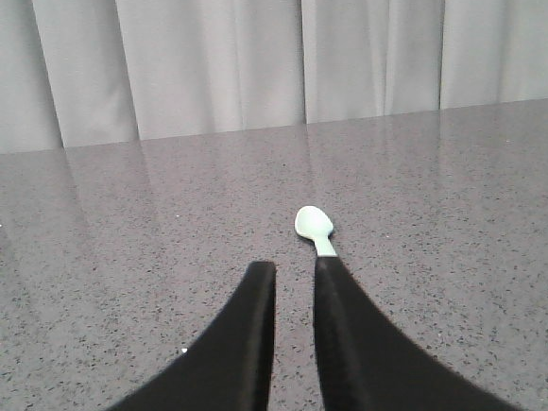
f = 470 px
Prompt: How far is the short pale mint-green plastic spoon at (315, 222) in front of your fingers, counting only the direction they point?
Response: 26.7 cm.

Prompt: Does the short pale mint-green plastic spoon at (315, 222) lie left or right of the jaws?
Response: Right.

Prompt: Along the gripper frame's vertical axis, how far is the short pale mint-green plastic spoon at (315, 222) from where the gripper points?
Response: 12.2 cm down.

